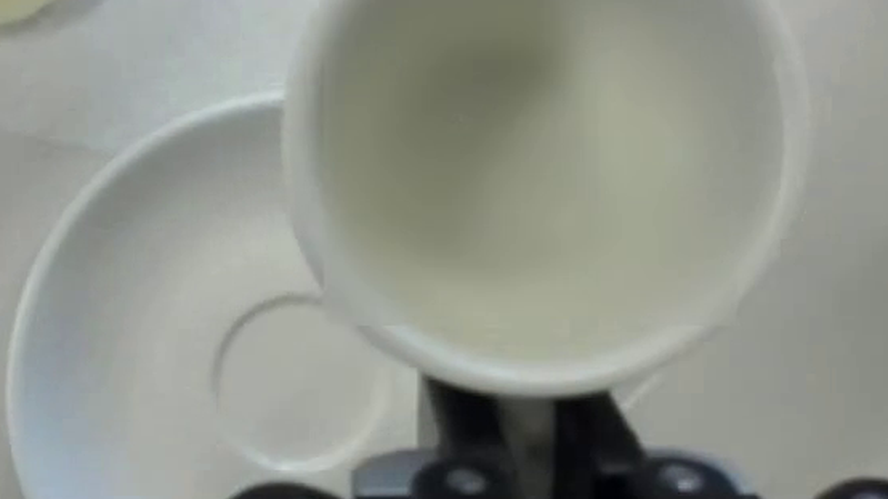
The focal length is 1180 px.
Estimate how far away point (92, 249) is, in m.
0.24
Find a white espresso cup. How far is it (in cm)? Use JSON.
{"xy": [545, 143], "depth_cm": 18.1}
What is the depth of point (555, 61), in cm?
17.6
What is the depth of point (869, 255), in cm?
28.3
